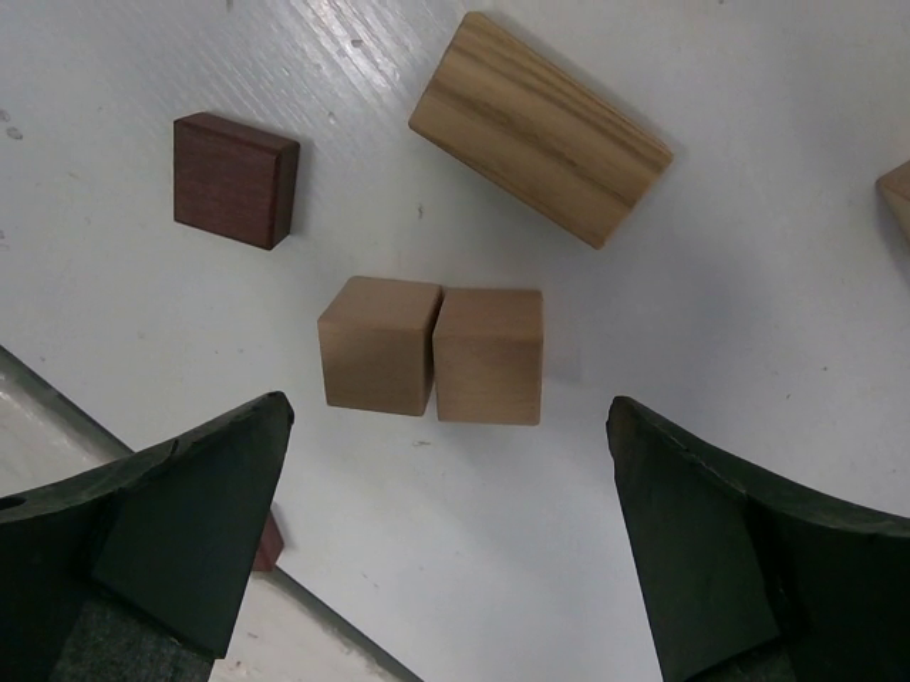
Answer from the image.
### Would a left-to-right scan of this photo reach the tan bar before the dark reddish-brown block at (236, 182)?
no

### Sliding the dark reddish-brown block at (236, 182) straight sideways in the image until it meets the tan bar, which direction would it travel: right or left?
right

